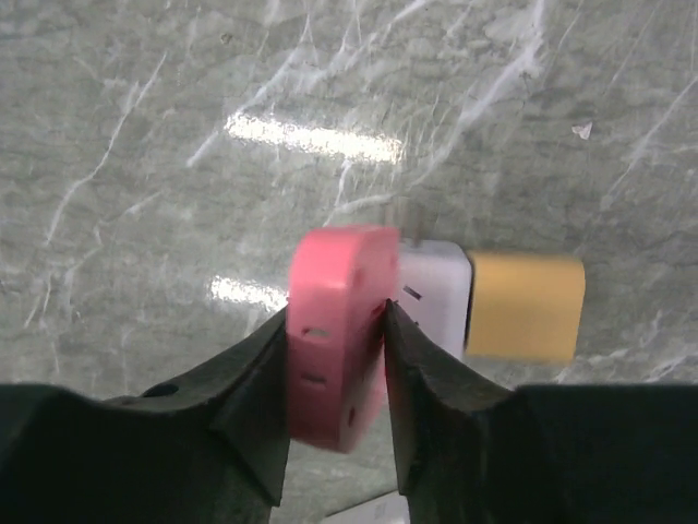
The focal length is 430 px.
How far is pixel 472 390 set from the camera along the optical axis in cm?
7.4

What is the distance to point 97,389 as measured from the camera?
0.261 metres

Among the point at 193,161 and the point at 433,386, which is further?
the point at 193,161

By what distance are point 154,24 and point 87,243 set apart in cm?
12.6

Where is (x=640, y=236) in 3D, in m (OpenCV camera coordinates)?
(0.134, -0.011, 0.200)

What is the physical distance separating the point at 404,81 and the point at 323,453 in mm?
204

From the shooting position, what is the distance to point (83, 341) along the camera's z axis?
0.256 meters

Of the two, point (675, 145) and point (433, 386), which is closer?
point (433, 386)

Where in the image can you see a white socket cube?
(434, 296)

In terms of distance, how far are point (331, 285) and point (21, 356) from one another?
261 millimetres

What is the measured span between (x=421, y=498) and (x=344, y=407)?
0.050 metres

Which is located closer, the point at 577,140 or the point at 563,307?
the point at 563,307

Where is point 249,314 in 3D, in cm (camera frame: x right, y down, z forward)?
(-6.0, 3.0, 23.7)

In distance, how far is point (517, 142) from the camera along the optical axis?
201mm

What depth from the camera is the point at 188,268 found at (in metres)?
0.238

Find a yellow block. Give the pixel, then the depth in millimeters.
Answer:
[524,306], 176 millimeters

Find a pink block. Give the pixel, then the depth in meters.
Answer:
(333, 349), 0.114 meters

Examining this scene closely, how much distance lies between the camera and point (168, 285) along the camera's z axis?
0.241 m

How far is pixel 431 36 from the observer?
199 millimetres

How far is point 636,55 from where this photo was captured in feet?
0.615
